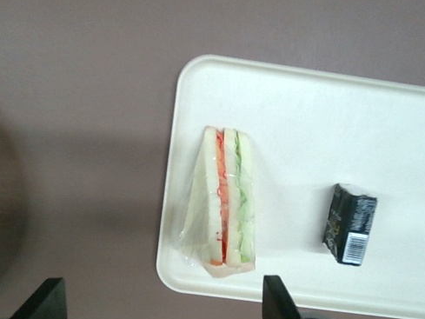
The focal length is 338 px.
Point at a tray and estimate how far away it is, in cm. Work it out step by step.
Pixel: (294, 122)
Edges: (315, 309), (344, 76)
Size in pixels = √((344 - 315)² + (309 - 76)²) = 235 px
Actual size ≈ 27.0 cm
Depth = focal length × actual size / size in pixels = 338 × 27.0 / 235 = 38.8 cm
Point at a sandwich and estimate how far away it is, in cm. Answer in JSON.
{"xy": [230, 200], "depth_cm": 31.0}
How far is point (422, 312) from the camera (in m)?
0.403
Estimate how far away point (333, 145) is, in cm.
36.6
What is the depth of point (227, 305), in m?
0.402
